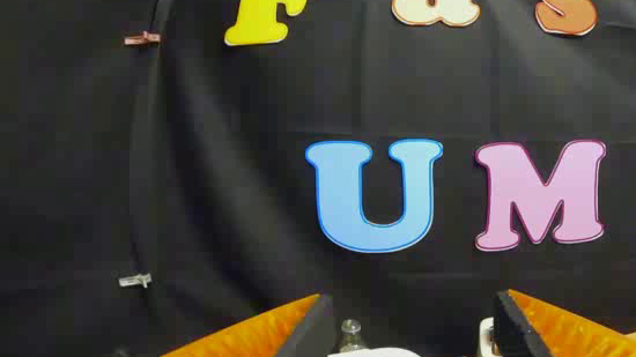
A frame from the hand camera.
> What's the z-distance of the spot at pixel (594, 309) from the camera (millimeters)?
~771 mm.
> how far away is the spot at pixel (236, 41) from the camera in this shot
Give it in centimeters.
~96.6 cm.
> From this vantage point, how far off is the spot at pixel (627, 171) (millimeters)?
~738 mm.
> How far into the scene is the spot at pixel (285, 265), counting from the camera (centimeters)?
~94.9 cm.
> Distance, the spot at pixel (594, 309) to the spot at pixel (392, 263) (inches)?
~24.0 in.
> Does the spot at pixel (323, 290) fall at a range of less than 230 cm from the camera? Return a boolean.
True
